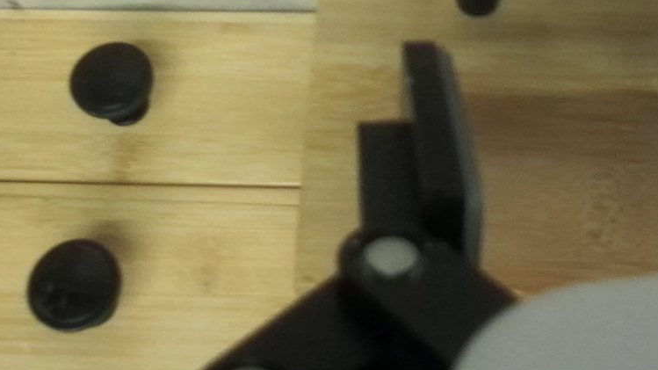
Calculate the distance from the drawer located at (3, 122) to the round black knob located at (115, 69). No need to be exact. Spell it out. Five centimetres
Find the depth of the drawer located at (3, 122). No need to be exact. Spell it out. Thirty-seven centimetres
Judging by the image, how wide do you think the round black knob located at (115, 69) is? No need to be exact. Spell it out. Three centimetres
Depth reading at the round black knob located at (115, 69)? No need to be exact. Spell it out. Thirty-five centimetres
